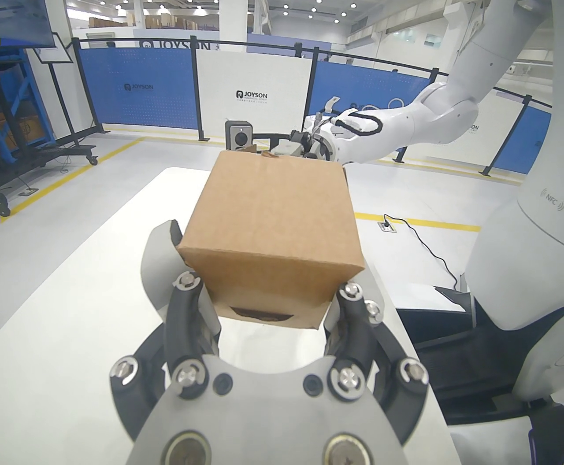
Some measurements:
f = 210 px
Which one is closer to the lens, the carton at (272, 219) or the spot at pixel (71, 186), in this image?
The carton at (272, 219)
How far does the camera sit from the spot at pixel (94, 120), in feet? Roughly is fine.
9ft
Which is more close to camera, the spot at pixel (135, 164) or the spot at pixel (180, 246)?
The spot at pixel (180, 246)
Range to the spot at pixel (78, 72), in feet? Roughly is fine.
8ft
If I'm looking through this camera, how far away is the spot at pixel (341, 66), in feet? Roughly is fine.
8ft
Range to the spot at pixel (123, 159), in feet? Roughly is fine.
7ft
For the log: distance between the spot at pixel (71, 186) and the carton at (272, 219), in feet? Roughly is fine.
8ft
